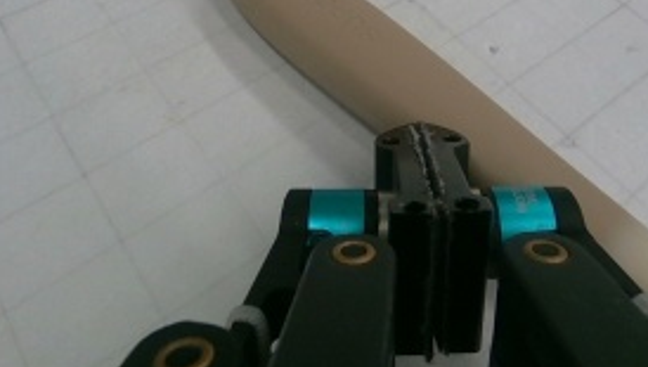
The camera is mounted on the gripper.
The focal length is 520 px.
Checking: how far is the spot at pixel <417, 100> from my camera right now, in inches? Roughly 3.8 inches from the viewpoint.
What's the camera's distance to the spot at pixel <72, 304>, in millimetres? 105 millimetres, roughly.
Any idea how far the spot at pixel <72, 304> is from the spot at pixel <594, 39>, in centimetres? 13.9 centimetres or so.
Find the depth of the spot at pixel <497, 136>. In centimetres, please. The camera is 9.4 centimetres from the spot at pixel <497, 136>.
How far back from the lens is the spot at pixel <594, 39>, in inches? Roughly 5.2 inches.
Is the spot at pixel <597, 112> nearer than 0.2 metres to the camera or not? Yes.
